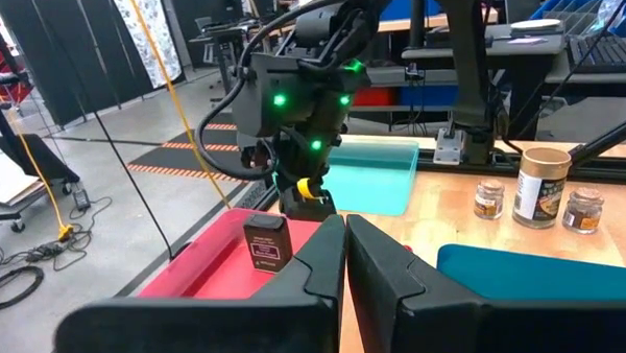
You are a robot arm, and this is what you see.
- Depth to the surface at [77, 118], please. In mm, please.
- 4833 millimeters
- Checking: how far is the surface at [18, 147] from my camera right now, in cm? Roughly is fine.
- 256 centimeters
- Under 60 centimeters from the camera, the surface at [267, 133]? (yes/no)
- yes
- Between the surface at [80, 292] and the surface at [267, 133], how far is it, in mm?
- 1991 millimeters
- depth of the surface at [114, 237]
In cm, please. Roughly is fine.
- 220 centimeters
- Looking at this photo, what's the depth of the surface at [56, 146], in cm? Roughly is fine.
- 398 centimeters
